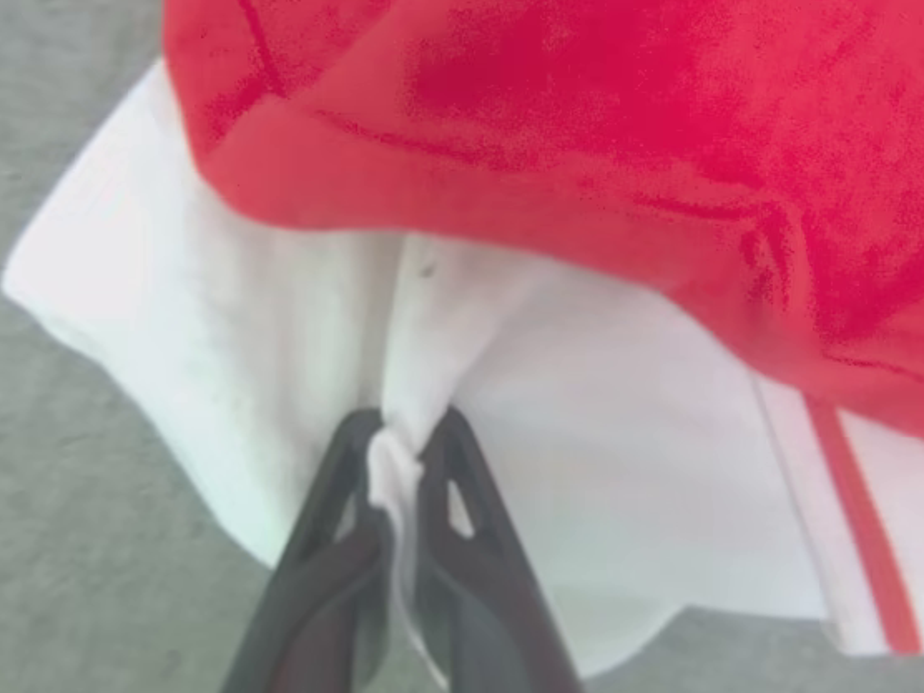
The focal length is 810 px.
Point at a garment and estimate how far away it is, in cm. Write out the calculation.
Position in the image: (266, 328)
Opposite edges: (27, 229), (879, 620)
Size in the image = √((879 - 27)² + (620 - 229)²) = 937 px
Actual size ≈ 13.9 cm
Distance from the camera = focal length · actual size / size in the image = 810 · 13.9 / 937 = 12.0 cm
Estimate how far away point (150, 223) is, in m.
0.113
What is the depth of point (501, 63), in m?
0.114
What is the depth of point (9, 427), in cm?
12.5
